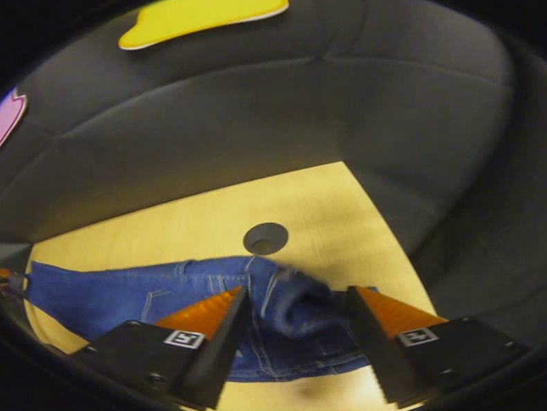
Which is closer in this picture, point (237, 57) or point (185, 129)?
point (237, 57)

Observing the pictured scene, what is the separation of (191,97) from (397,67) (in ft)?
0.708

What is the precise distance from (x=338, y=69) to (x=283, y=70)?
0.180 feet

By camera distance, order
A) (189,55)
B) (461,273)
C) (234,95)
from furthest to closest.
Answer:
1. (461,273)
2. (234,95)
3. (189,55)

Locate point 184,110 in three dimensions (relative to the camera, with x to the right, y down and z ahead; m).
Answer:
(-0.089, -0.104, 0.185)

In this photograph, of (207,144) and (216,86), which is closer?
(216,86)

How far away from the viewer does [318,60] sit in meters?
0.161

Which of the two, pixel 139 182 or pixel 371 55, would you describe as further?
pixel 139 182

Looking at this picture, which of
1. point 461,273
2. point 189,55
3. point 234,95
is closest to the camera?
point 189,55

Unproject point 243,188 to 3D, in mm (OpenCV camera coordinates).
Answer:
(-41, -27, 298)

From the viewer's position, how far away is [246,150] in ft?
0.831

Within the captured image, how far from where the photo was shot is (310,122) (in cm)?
23.0

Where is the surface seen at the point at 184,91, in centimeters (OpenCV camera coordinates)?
(-8.5, -11.8, 16.6)

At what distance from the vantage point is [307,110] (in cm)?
21.5

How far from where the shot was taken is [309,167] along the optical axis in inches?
11.45

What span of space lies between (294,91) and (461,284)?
414 mm

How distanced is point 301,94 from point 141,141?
0.178 metres

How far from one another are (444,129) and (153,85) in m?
0.359

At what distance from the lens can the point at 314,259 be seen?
207 millimetres

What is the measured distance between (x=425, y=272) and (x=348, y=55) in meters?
0.414

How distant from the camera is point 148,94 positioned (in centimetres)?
15.6

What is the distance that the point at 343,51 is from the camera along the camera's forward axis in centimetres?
15.1

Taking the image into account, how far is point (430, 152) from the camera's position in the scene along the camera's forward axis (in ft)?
0.825
